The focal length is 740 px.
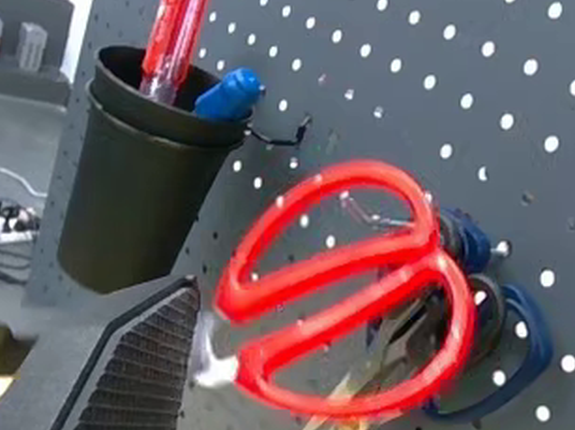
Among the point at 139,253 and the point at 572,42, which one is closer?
the point at 572,42

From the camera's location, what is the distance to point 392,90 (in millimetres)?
339

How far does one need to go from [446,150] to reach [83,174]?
18.1cm

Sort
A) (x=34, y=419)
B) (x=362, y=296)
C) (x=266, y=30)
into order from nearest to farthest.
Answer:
(x=34, y=419) → (x=362, y=296) → (x=266, y=30)

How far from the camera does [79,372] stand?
0.07m

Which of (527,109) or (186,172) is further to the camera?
(186,172)

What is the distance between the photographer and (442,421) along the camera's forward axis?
298 mm

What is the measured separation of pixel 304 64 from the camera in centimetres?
39.1

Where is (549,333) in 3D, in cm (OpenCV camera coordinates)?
(9.8, 4.5, 26.7)

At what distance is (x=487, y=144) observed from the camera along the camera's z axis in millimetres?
295

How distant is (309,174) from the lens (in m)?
0.38

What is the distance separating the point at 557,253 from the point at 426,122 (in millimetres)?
88

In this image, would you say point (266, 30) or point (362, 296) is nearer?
point (362, 296)

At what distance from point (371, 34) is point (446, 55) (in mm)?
50

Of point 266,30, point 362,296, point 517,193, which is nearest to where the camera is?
point 362,296

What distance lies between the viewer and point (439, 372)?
24.4 cm

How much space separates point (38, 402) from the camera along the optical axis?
0.234ft

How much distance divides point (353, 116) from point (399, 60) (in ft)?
0.12

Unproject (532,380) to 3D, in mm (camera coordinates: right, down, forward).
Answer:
(86, 58, 251)

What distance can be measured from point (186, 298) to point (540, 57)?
22.0 cm

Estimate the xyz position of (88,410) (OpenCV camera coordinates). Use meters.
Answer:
(-0.019, 0.019, 0.072)

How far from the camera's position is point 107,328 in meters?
0.08

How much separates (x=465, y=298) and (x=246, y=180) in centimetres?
20.8
